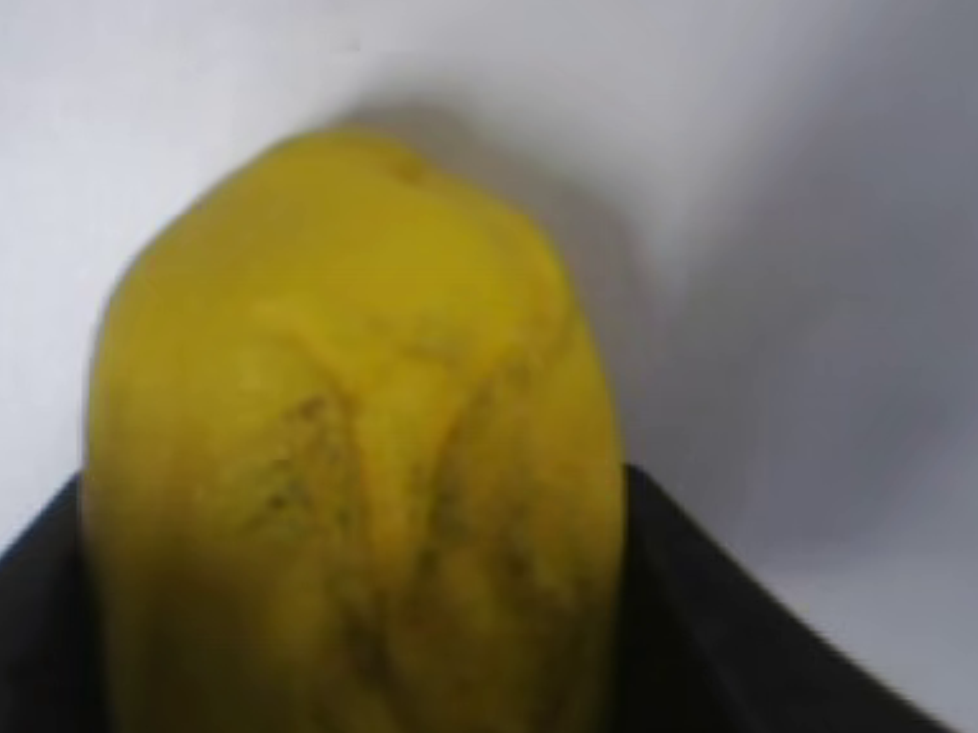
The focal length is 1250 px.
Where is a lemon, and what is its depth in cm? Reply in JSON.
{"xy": [351, 483], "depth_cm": 9.2}
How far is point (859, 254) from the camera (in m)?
0.127
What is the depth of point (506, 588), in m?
0.096
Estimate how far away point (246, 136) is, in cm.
13.5
